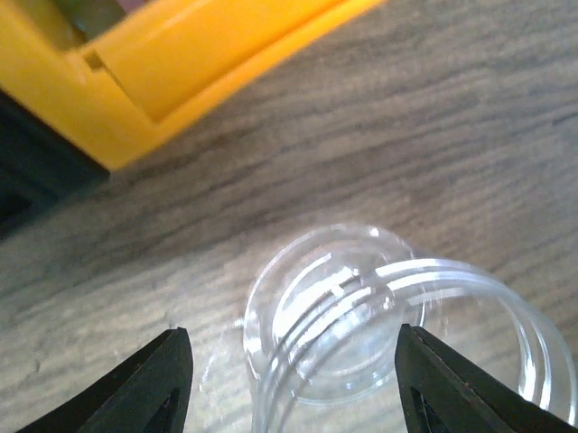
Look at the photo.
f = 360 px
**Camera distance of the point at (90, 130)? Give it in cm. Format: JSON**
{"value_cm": 7.1}

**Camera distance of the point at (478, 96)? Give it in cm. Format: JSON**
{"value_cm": 13.9}

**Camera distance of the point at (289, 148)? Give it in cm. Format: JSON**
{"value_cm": 12.6}

